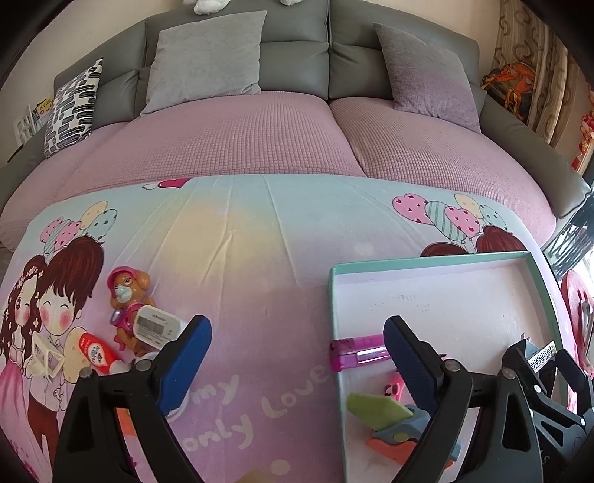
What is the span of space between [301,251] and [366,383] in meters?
0.132

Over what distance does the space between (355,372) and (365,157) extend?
386 millimetres

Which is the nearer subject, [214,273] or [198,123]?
[214,273]

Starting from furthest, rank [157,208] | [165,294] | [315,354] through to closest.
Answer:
[157,208] → [165,294] → [315,354]

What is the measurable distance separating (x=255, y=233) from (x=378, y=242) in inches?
5.01

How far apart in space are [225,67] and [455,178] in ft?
2.238

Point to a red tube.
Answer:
(95, 351)

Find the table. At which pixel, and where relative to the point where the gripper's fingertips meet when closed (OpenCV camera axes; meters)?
[260, 260], offset (-0.033, -0.031, 0.080)

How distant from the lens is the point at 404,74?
0.493m

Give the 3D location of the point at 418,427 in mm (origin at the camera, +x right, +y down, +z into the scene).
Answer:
(73, 102, 93)

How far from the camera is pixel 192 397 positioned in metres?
0.139

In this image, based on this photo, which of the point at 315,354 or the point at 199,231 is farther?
the point at 199,231

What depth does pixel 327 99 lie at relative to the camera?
69.3 cm

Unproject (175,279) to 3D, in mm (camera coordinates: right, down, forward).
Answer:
(-115, 22, 195)

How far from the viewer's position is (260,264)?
209mm

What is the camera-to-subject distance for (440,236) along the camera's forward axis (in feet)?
0.768

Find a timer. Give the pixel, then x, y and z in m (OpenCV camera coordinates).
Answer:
(154, 327), at (-0.100, 0.050, 0.133)

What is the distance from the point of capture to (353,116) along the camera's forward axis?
20.98 inches

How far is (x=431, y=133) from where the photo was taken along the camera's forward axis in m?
0.445

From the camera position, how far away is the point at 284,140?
0.370 metres
